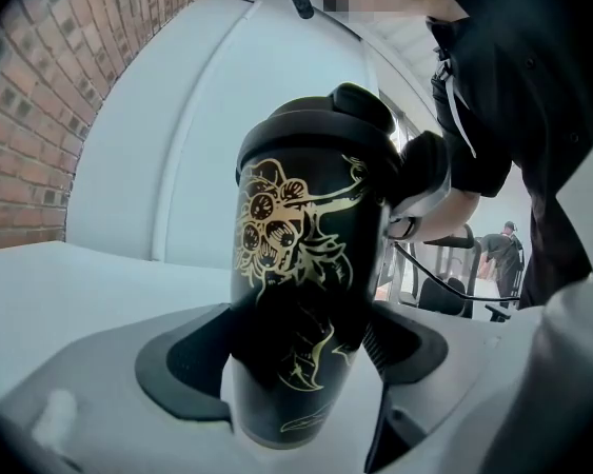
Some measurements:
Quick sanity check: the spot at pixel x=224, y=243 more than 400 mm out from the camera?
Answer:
Yes
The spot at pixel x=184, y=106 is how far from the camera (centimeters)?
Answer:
38.0 cm
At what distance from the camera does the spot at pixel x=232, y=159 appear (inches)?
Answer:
19.2 in
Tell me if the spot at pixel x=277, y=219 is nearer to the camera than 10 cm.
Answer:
Yes
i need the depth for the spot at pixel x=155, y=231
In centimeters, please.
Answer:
39.6 cm
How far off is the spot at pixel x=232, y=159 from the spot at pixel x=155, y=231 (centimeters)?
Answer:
34.7 cm
